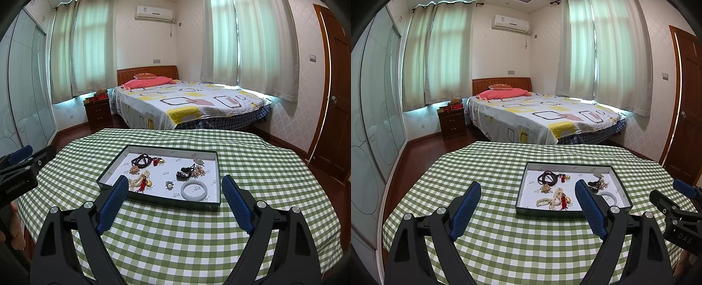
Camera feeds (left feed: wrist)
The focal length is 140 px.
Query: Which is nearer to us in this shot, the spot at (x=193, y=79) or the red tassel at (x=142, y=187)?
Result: the red tassel at (x=142, y=187)
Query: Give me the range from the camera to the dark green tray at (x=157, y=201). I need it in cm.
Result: 29.7 centimeters
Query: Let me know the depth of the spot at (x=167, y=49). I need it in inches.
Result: 100.8 inches
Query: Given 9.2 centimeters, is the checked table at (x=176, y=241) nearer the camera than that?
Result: nope
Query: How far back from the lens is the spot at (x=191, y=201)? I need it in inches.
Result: 10.8 inches
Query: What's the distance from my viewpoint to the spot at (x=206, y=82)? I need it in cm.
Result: 213.5 centimeters
